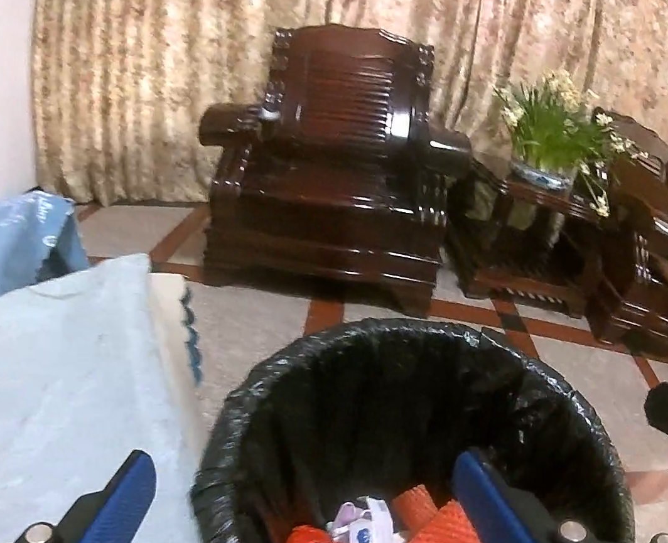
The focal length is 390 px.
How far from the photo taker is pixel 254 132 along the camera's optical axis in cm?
120.8

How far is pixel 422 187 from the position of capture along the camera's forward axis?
1.19 m

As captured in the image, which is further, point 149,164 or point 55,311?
point 149,164

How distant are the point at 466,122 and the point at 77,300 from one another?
5.624 feet

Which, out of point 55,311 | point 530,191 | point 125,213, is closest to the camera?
point 55,311

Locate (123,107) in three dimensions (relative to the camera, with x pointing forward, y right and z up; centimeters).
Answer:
(174.9, -110.5, 95.8)

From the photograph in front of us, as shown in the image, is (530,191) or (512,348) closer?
(512,348)

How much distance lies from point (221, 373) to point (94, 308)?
68.1 cm

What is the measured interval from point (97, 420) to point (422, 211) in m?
1.08

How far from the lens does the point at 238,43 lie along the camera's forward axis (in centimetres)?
162.0

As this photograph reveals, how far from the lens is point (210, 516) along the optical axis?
0.18 meters

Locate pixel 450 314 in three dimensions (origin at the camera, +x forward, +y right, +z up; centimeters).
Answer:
(133.7, 41.9, -14.3)

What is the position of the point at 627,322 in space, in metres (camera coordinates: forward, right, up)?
(1.248, 1.221, -0.139)

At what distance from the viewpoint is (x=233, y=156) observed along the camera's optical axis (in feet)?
3.97

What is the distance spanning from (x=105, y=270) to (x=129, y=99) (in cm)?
185.5

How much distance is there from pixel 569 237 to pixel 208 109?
1.73 meters

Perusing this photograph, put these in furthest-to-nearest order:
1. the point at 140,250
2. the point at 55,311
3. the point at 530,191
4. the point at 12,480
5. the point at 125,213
1. the point at 125,213
2. the point at 140,250
3. the point at 530,191
4. the point at 55,311
5. the point at 12,480

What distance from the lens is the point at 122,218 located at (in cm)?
182.4

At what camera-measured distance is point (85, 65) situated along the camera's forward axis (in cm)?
160.3

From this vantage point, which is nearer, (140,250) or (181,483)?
(181,483)

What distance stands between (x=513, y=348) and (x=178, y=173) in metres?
2.01

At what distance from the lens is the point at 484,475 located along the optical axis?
0.09 meters

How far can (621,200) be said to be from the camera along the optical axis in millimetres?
1319
